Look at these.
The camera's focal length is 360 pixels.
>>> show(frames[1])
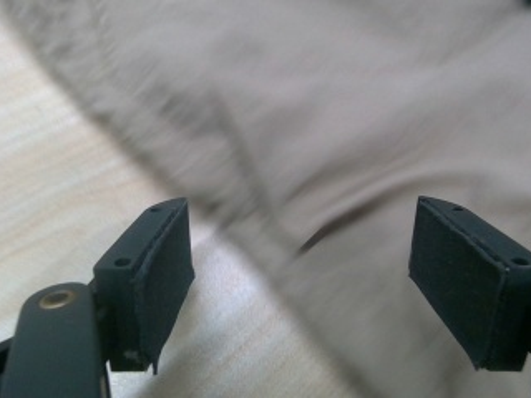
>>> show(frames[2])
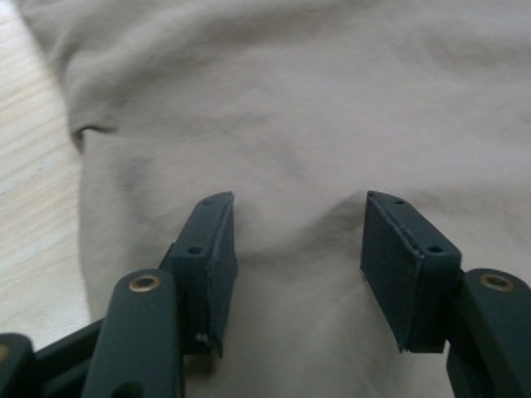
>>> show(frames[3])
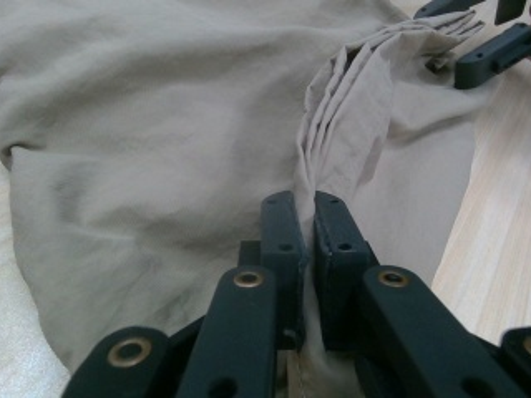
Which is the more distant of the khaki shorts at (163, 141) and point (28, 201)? khaki shorts at (163, 141)
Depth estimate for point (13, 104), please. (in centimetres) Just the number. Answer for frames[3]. 11.1
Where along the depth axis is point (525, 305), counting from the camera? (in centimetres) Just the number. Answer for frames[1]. 6.5
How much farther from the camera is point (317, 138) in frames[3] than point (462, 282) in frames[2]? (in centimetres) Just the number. 7.8
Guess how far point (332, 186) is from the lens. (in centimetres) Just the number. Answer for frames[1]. 12.8
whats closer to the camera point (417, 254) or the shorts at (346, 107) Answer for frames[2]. point (417, 254)
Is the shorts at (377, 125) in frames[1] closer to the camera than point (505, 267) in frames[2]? no
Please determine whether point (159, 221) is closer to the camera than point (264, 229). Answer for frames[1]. yes
